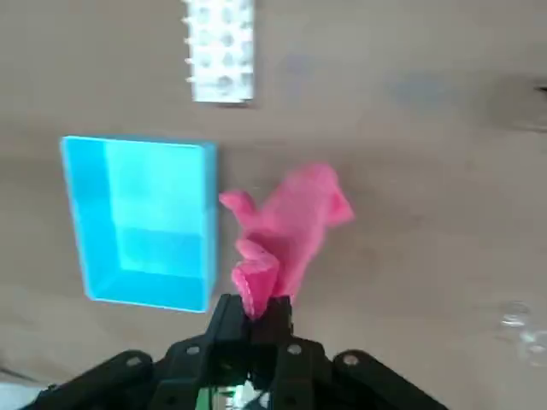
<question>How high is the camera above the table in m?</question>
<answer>0.604 m</answer>
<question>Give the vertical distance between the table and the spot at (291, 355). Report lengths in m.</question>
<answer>0.528 m</answer>
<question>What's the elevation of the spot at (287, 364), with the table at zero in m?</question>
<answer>0.532 m</answer>
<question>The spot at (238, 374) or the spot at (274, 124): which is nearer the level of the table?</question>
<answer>The spot at (274, 124)</answer>
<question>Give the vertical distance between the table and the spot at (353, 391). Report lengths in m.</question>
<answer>0.533 m</answer>
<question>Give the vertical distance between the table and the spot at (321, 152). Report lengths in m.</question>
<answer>0.000 m</answer>
